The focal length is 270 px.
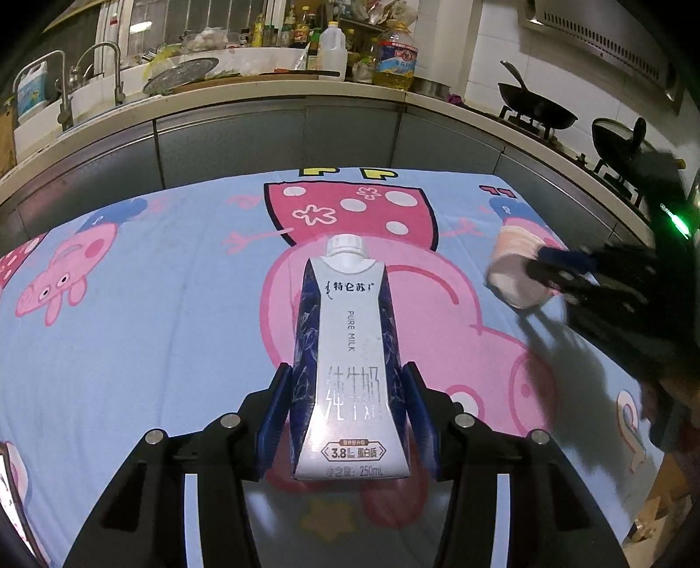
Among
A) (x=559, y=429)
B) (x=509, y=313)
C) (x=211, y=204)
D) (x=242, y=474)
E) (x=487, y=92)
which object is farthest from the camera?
(x=487, y=92)

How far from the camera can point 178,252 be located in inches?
8.32

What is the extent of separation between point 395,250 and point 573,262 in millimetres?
159

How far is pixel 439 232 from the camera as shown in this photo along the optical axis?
10.91 inches

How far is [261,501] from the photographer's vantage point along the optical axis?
0.10 m

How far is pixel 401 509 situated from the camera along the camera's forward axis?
111 mm

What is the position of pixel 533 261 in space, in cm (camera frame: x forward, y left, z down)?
(17.8, -15.2, -3.1)

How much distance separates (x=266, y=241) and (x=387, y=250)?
0.11m

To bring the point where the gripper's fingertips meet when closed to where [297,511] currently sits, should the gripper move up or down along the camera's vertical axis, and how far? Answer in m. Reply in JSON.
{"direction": "down", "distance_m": 0.075}

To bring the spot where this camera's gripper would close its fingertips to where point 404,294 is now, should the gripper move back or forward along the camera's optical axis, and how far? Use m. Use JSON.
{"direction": "forward", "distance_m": 0.079}

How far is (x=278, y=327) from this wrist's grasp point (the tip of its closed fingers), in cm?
6.6

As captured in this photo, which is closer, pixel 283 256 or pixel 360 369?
pixel 360 369

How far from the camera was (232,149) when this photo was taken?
0.53m

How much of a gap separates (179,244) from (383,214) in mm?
215

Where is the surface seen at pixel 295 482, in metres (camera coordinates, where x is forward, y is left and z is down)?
(0.116, 0.026, 0.096)

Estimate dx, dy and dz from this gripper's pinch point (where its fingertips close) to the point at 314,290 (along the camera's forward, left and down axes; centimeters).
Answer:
(1.0, 1.6, -4.0)

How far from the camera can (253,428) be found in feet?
0.24

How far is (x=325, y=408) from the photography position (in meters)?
0.10

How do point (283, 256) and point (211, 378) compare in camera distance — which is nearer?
point (211, 378)

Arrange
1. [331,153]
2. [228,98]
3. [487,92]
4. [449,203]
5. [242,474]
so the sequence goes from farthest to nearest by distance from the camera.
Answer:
[487,92] → [331,153] → [228,98] → [449,203] → [242,474]

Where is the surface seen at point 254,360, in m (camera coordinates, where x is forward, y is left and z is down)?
(0.158, 0.057, 0.038)

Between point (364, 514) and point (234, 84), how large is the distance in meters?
0.71

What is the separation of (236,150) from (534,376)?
69.9 cm

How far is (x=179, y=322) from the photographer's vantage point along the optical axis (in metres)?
0.17

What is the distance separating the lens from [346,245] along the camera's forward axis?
0.16 meters

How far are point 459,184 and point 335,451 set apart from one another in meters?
0.43

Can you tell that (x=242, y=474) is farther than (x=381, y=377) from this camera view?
No
